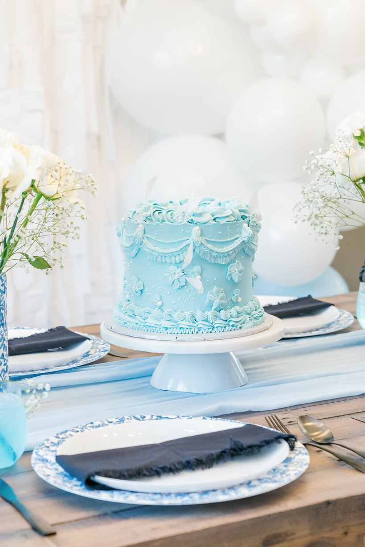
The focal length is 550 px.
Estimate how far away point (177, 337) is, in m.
1.114
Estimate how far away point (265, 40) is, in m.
2.766
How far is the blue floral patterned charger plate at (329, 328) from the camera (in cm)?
153.7
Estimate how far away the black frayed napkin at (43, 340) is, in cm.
133.6
